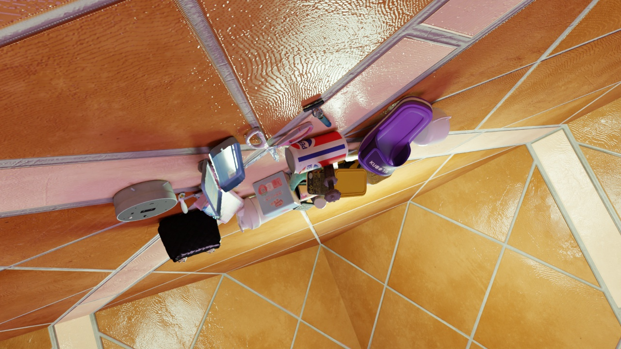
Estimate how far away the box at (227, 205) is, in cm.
113.3
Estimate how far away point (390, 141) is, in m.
1.020
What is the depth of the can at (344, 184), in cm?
115.4
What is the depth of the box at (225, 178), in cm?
90.4
